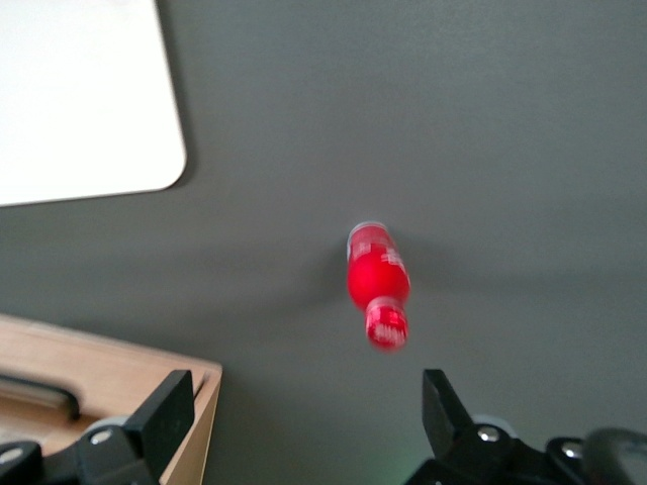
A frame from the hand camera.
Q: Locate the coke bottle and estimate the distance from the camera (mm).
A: x=377, y=283, 280 millimeters
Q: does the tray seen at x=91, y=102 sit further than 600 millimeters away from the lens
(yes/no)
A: no
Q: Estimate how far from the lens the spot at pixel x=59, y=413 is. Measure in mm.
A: 348 millimeters
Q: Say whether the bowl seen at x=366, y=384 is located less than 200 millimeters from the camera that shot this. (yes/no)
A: not in view
